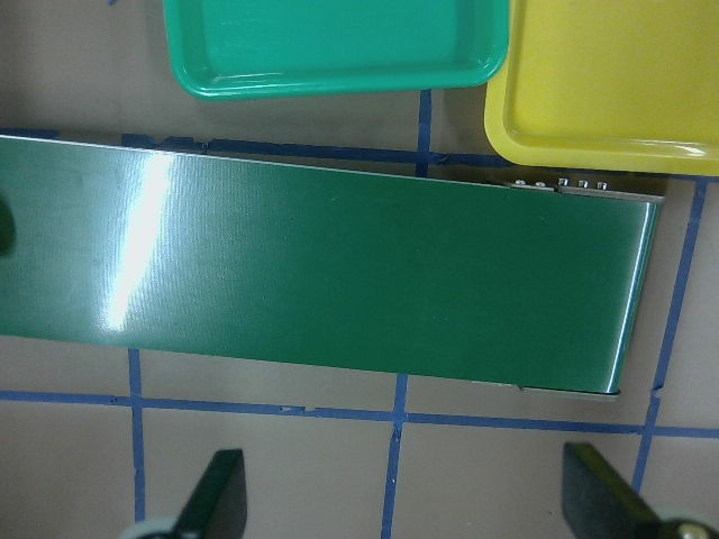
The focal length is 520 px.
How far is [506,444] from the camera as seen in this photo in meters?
0.495

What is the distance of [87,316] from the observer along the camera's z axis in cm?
39.1

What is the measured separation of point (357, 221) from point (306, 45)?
0.496ft

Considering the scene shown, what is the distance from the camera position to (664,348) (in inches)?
18.58

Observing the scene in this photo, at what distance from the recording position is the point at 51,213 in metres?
0.373

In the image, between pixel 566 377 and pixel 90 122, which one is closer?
pixel 566 377

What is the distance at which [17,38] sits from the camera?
41.3 centimetres

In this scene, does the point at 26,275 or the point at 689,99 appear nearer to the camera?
the point at 26,275

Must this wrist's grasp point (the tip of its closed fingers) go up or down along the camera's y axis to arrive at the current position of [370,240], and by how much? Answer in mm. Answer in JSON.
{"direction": "up", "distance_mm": 78}

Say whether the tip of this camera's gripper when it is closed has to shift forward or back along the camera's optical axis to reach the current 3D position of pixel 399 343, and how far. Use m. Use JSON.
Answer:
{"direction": "forward", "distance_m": 0.235}

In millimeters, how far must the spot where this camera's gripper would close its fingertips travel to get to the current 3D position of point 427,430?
348

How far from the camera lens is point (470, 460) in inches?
19.65

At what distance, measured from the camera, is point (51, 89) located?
0.422 metres

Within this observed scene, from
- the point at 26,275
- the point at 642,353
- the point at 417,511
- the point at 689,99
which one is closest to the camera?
the point at 26,275

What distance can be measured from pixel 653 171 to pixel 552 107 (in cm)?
9.3

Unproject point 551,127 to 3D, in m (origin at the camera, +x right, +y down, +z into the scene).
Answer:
(0.154, -0.116, 0.425)

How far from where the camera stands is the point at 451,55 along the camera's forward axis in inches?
16.08

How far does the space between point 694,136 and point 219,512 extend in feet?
1.517

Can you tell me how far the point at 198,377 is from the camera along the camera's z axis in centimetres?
48.1

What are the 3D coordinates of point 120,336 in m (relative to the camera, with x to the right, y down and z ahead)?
(-0.182, 0.050, 0.395)

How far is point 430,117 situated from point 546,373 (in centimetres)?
22.2

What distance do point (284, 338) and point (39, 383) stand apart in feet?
0.859

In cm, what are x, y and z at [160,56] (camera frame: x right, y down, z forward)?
(-16.1, -17.0, 41.6)

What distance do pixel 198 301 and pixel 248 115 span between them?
15.7cm

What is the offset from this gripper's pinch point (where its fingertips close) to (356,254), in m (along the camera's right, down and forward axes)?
(-0.015, -0.069, 0.219)

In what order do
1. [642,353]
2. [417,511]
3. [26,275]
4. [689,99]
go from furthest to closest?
[417,511] → [642,353] → [689,99] → [26,275]

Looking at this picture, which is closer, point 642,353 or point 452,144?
point 452,144
